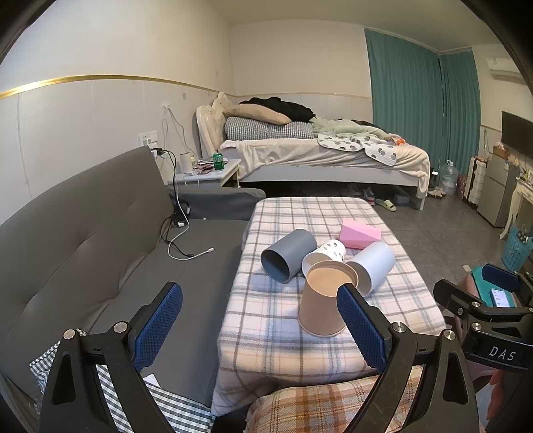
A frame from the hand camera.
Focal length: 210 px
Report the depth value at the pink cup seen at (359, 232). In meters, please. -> About 0.413 m from the camera.
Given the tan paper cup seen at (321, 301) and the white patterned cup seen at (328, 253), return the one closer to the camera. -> That would be the tan paper cup.
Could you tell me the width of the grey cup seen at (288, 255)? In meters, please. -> Maybe 0.070 m.
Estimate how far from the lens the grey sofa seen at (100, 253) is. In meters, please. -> Roughly 0.578 m from the viewpoint.
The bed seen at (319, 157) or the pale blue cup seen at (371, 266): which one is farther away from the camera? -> That's the bed.
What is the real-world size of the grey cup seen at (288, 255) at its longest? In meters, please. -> It comes to about 0.117 m.
